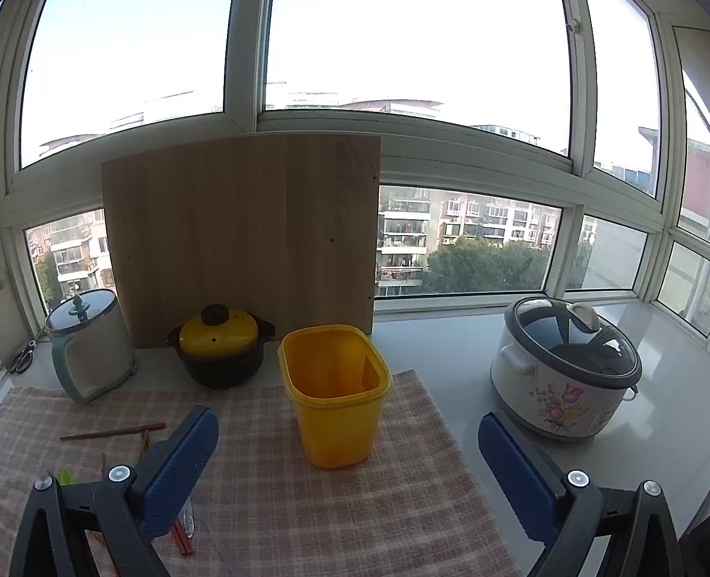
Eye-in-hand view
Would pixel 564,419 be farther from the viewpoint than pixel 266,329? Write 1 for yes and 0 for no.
0
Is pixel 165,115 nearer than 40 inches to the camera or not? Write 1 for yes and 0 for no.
1
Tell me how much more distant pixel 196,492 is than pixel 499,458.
8.4 inches.
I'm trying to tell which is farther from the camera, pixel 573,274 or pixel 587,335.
Pixel 573,274.
